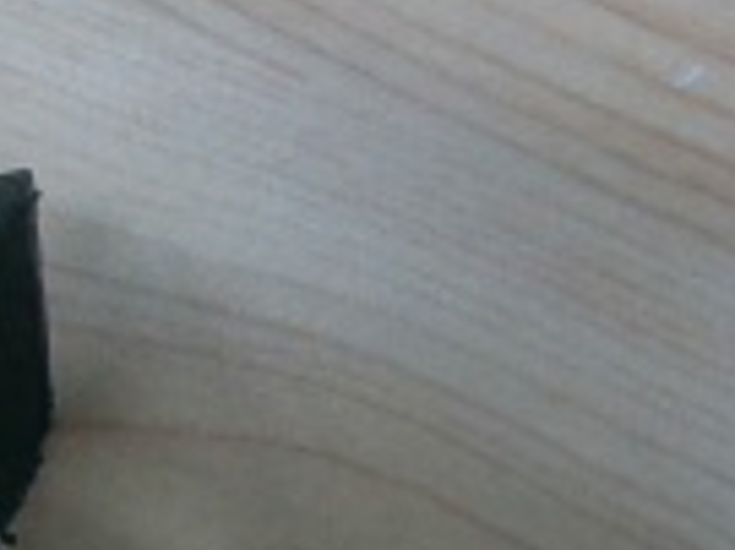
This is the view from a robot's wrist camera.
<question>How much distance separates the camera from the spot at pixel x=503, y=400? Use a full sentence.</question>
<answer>The z-distance from the camera to the spot at pixel x=503, y=400 is 4.1 inches.</answer>
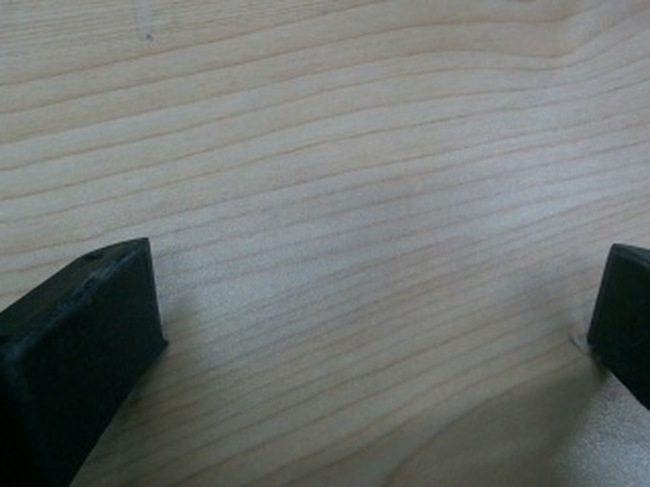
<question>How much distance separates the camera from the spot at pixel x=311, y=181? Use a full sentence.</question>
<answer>The z-distance from the camera to the spot at pixel x=311, y=181 is 4.5 inches.</answer>
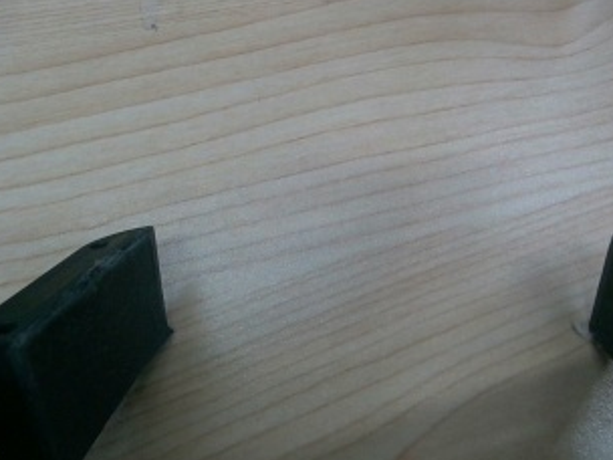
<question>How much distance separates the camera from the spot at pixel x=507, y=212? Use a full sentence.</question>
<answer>The z-distance from the camera to the spot at pixel x=507, y=212 is 4.2 inches.</answer>
